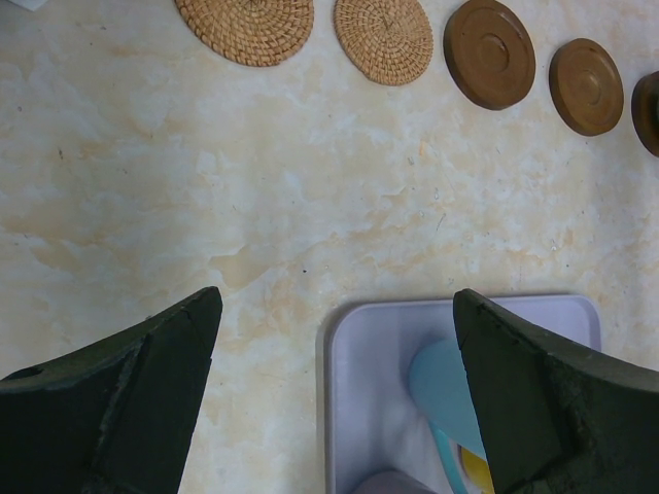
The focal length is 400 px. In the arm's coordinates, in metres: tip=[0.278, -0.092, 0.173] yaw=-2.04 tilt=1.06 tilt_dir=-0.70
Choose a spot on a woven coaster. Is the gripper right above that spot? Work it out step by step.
Woven coaster: at (257, 33)
Spot straight below the gripper: (258, 303)
Error right in the image ≈ -0.009 m
Error up in the image ≈ 0.206 m
Image right, in the arm's axes = (cos(yaw), sin(yaw)) = (cos(-2.04), sin(-2.04)) = (-0.452, -0.892)
Image up, in the arm's axes = (-sin(yaw), cos(yaw)) = (0.892, -0.452)
Move = error right × image right + error up × image up = -0.009 × (-0.452, -0.892) + 0.206 × (0.892, -0.452) = (0.188, -0.085) m
Goal = tip + move = (0.278, -0.092) + (0.188, -0.085) = (0.466, -0.177) m
Distance to move = √(0.188² + (-0.085)²) = 0.206 m
Lined up (within 0.02 m)? 0.206 ≥ 0.02, so no
